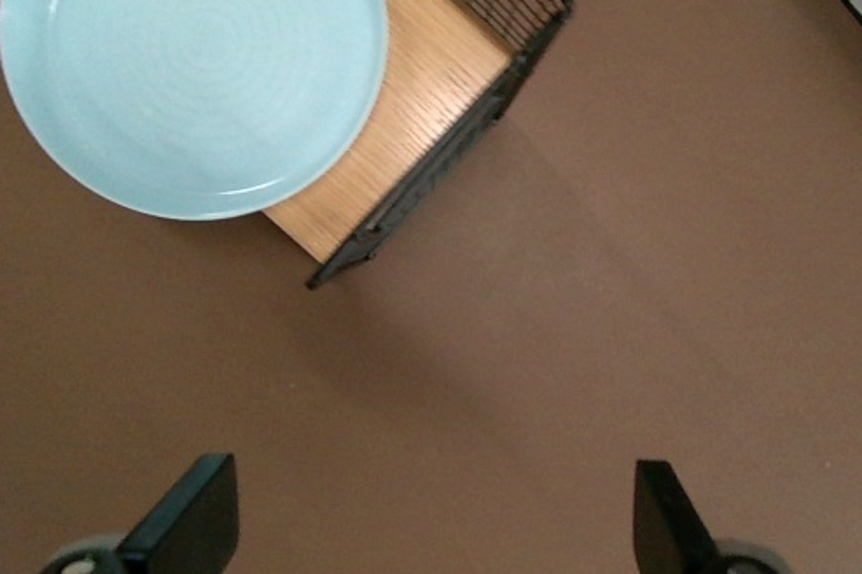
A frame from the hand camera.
What side-to-side motion aligns the claw with the plate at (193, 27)? Reply in plain English.
Best guess: 13.7 centimetres left.
How far away along the pointing direction is the plate from the gripper fingertips? Reply in plain English.
The plate is 19.8 centimetres ahead.
Does the hand have to go higher or lower in its camera image to point at the plate? Reply in plain English.
It's up.
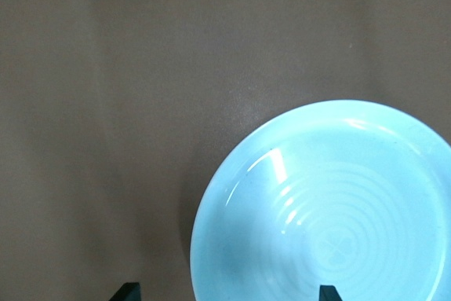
What side-to-side motion aligns the claw with the plate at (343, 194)? Reply in plain English.
Best guess: 7.2 centimetres right.
How far away along the pointing direction is the plate from the gripper fingertips? Reply in plain English.
The plate is 4.3 centimetres ahead.
Does the hand have to go higher or lower in its camera image to point at the plate? Reply in plain English.
It's up.
